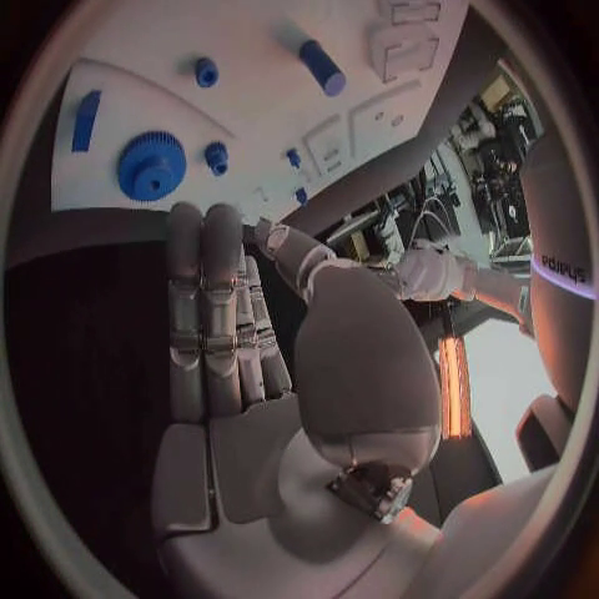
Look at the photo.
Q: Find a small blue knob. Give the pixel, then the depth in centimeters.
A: 219,157, 13 centimetres
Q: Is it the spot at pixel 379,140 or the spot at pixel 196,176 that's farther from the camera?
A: My answer is the spot at pixel 379,140.
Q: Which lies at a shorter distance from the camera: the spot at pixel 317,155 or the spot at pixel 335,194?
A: The spot at pixel 317,155, I think.
